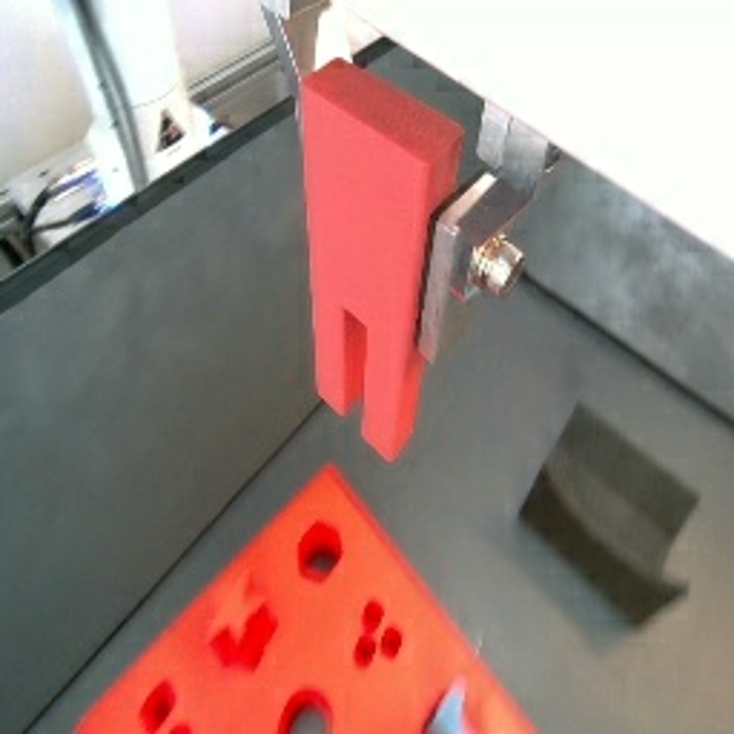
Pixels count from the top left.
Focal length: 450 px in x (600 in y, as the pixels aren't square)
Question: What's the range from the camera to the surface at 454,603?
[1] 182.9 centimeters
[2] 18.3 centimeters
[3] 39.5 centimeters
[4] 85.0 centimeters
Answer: 3

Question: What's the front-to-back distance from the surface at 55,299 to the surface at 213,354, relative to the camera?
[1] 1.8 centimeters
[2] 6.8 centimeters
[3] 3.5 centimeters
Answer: 2

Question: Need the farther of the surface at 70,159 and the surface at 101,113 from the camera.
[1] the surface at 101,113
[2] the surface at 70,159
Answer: 2

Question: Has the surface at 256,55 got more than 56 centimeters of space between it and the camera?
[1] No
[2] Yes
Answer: 2

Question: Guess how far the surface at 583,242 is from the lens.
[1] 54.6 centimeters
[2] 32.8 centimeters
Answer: 1

